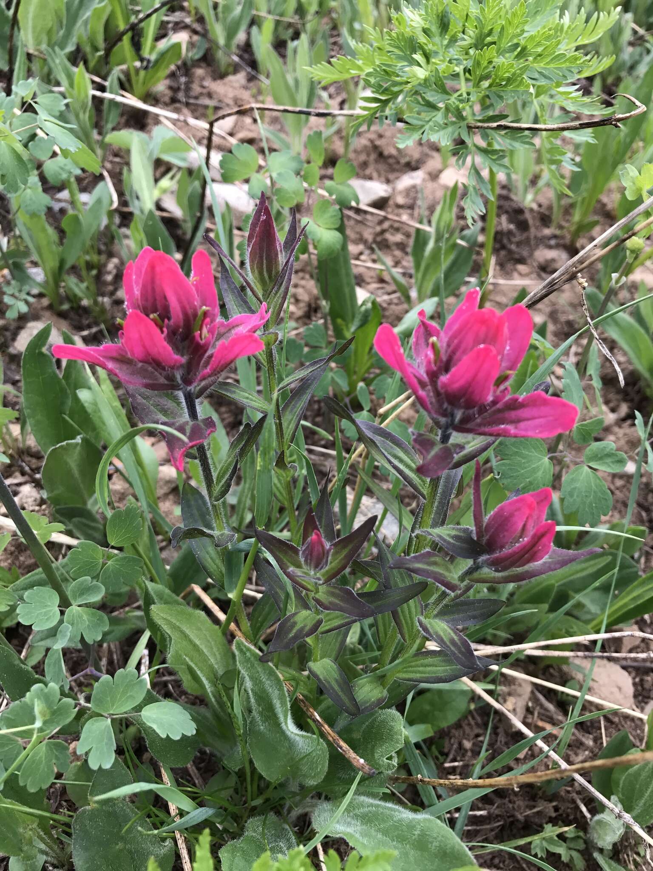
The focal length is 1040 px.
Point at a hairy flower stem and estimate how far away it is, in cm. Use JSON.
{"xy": [281, 440], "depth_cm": 26.2}
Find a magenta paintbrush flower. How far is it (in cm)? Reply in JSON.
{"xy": [172, 328], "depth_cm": 22.1}
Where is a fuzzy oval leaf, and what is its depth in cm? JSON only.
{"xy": [276, 724], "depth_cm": 24.5}
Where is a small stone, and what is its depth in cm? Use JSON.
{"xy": [607, 682], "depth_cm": 31.9}
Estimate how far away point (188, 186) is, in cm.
39.8
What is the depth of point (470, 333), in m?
0.21
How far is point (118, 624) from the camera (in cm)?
29.9
